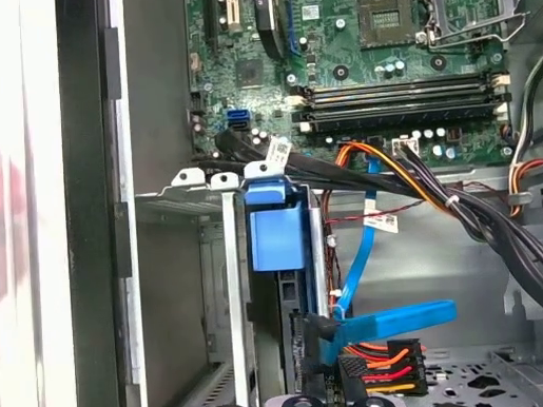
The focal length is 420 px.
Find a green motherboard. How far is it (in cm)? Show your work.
Position in the image: (350, 70)
Edge pixels: (190, 62), (505, 62)
Apparent span = 505 - 190 = 315 px
Physical span: about 24.3 cm
Distance = focal length * physical span / apparent span = 420 * 24.3 / 315 = 32.4 cm
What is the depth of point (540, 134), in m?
0.317
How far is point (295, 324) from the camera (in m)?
0.184
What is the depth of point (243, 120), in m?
0.323
